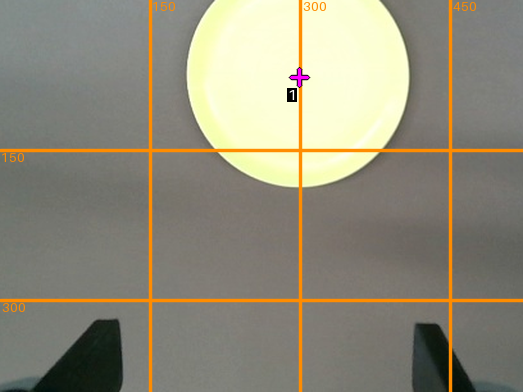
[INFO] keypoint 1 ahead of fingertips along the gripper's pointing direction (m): 0.280
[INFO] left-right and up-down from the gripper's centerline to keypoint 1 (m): right: 0.008; up: 0.094
